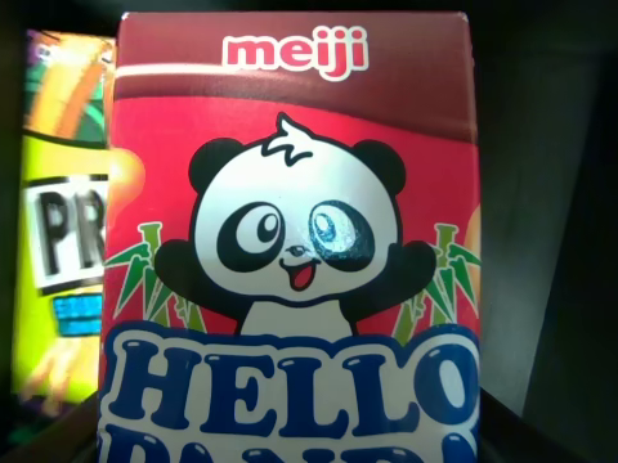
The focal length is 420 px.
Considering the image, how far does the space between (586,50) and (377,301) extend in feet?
0.451

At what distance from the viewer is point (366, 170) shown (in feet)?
0.217

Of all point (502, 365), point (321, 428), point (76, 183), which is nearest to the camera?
point (321, 428)

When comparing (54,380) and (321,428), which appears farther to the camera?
(54,380)

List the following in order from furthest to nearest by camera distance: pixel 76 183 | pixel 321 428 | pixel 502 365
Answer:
pixel 502 365 → pixel 76 183 → pixel 321 428

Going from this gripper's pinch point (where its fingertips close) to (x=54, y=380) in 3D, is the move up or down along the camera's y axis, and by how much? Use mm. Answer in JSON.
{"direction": "down", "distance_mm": 18}

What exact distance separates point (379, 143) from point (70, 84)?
4.52 inches

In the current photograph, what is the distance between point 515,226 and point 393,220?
0.113 m

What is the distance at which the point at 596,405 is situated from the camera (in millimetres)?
130

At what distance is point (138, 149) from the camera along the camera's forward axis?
2.51 inches

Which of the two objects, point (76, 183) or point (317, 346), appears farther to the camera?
point (76, 183)

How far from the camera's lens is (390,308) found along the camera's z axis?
0.064 metres

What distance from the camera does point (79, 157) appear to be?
13.2cm

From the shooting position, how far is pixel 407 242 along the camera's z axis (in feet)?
0.214

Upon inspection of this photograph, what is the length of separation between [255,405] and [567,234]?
14.0 centimetres

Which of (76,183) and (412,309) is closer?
(412,309)

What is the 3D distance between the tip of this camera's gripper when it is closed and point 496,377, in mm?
109

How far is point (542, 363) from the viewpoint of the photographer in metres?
0.159

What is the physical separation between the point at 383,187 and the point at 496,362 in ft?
0.429

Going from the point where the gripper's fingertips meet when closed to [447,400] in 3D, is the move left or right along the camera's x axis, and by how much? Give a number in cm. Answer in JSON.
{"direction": "right", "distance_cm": 2.6}

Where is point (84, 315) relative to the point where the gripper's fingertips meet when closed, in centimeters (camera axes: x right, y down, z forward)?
(-7.0, -0.6, 4.2)

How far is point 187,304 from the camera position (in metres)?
0.062

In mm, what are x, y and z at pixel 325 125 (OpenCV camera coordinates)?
(2, -17, 67)

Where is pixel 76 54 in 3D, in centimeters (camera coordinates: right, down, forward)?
(-7.5, -5.7, 13.0)

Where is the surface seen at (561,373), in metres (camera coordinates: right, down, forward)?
(0.086, 0.049, 0.148)

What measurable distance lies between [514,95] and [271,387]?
14.0 centimetres

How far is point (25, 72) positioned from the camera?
13.0cm
